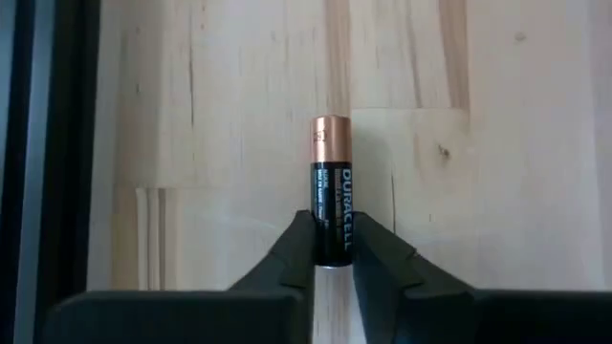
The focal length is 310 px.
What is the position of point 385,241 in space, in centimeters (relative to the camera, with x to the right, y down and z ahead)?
(2.0, 1.7, 8.1)

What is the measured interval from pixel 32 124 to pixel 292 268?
89 millimetres

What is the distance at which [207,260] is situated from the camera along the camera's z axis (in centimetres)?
9.3

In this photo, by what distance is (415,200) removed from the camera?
0.094 m

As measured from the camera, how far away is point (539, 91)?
0.310ft

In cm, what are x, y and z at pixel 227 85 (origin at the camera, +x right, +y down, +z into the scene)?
(-2.5, -2.7, 9.4)

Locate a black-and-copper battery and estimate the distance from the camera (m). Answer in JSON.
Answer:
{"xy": [329, 186], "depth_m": 0.087}

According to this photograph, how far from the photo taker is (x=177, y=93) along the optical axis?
0.308ft

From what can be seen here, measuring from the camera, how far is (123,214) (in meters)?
0.093

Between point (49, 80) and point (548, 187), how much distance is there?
0.154m

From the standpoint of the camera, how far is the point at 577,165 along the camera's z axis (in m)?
0.094

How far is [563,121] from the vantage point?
9.4cm

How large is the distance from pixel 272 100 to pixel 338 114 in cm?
2.0

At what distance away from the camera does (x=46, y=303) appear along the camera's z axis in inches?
3.57

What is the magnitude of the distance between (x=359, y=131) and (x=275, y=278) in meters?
0.052
